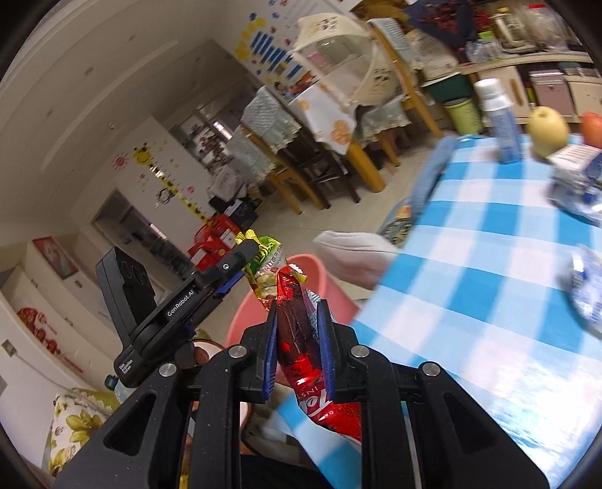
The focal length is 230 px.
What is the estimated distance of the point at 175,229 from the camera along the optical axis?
2.933 meters

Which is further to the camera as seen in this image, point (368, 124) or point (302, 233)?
point (302, 233)

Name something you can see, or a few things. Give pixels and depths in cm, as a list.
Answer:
- table [489, 301]: 17.1 cm
- red wrapper [301, 339]: 10.4 cm

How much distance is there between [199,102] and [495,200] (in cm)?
459.8

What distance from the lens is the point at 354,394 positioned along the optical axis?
6.5cm

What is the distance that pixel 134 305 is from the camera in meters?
0.153

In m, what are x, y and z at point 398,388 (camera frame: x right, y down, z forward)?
(0.033, 0.048, 0.064)

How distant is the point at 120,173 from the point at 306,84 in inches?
109.67

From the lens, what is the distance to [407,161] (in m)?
1.391

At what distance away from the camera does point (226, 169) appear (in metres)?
3.024

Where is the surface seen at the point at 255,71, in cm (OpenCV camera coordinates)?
(-55.4, -208.8, 210.0)

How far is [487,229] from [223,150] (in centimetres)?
432.1

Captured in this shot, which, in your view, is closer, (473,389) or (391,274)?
(473,389)

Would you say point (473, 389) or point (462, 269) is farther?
point (462, 269)

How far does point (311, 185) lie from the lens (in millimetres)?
1693

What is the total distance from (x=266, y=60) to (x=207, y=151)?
2.259 meters

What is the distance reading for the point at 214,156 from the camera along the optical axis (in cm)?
372.0

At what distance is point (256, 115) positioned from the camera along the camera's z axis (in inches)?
47.82
